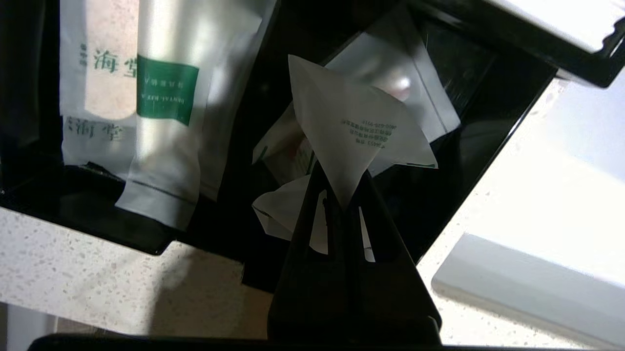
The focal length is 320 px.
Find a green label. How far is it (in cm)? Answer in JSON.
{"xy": [166, 79], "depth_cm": 14.1}
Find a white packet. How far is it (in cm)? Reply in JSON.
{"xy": [192, 29], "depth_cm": 13.4}
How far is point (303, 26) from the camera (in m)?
0.141
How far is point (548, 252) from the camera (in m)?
0.370
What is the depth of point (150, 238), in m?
0.161
